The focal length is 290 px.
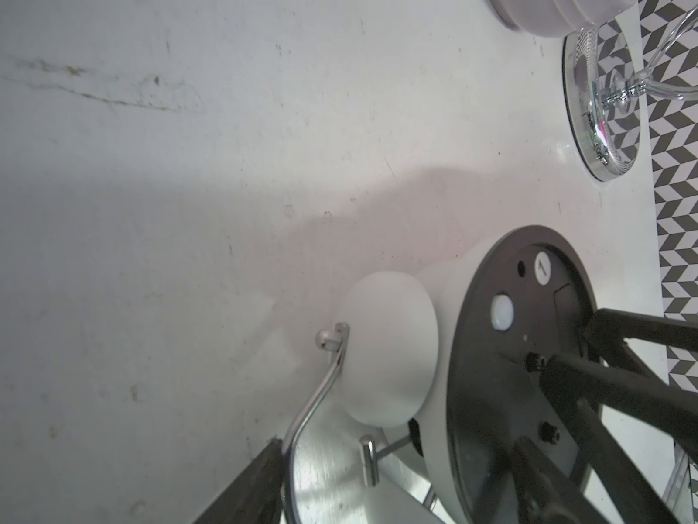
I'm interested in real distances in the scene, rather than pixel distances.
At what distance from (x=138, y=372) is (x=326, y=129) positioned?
0.354 feet

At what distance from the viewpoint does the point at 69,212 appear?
89 mm

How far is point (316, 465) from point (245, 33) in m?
0.157

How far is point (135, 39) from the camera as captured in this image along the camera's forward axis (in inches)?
3.97

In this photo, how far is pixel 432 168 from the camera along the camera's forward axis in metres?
0.167

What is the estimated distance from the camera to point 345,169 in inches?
5.35

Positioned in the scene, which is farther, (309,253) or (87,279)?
(309,253)

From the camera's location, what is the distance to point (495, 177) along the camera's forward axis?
199mm

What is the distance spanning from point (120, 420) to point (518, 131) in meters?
0.273

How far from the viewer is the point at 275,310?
113 millimetres

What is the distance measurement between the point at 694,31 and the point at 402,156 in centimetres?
61.4

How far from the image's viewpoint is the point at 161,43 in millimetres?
104

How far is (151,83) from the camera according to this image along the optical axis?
0.334ft

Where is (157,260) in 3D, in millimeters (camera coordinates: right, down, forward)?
(-59, 0, 97)

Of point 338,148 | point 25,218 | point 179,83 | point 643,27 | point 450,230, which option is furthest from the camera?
point 643,27

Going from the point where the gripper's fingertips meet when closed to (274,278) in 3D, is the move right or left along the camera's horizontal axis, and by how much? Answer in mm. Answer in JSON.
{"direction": "left", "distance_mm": 36}

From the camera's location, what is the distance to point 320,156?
13.0 centimetres

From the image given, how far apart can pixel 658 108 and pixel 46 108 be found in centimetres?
69.5

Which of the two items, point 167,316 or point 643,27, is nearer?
point 167,316

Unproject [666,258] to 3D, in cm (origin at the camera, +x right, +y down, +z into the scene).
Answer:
(52.4, -0.6, 43.6)

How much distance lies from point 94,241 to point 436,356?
10.5 cm

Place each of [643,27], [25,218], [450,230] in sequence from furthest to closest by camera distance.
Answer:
[643,27] → [450,230] → [25,218]

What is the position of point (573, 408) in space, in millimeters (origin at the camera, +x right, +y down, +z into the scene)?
(83, 50, 99)

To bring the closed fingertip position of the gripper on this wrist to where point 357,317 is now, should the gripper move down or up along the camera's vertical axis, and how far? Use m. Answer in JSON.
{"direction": "up", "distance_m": 0.036}

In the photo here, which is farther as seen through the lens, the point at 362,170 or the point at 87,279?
the point at 362,170

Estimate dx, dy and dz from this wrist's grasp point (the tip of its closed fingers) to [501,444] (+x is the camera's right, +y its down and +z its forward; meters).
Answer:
(0.044, 0.004, 0.002)

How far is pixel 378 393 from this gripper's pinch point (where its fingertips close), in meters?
0.015
